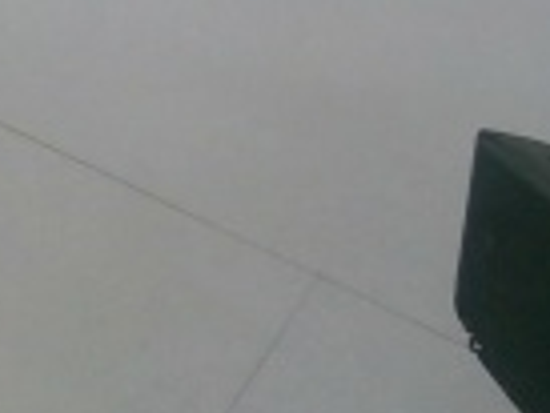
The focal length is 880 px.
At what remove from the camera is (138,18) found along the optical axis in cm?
24.7

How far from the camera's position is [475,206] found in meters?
0.103

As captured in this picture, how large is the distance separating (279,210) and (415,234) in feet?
0.100

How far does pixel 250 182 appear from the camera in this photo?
0.209 meters

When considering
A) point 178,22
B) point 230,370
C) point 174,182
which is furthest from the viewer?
point 178,22

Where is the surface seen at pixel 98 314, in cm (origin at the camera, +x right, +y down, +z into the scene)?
(-3.9, 2.4, 19.2)

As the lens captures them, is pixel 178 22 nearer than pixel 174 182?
No

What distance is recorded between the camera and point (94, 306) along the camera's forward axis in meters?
0.193

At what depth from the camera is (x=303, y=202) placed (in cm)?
20.4

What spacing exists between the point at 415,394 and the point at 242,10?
0.392 ft

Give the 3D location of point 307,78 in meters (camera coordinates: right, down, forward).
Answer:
(0.008, -0.033, 0.227)

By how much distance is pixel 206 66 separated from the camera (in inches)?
9.18

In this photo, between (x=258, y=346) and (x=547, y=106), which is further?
(x=547, y=106)

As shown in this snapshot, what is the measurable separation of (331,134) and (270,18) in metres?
0.046

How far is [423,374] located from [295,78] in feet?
0.280

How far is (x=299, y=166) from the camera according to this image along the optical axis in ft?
0.691

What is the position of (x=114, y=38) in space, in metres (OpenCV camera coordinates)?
(-0.046, -0.048, 0.243)

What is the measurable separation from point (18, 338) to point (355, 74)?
0.106m

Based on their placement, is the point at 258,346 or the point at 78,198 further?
the point at 78,198

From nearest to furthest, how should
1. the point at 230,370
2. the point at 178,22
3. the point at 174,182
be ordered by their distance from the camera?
the point at 230,370
the point at 174,182
the point at 178,22

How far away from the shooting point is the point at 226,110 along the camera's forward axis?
22.3 centimetres

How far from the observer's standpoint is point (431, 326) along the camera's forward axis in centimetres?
18.4
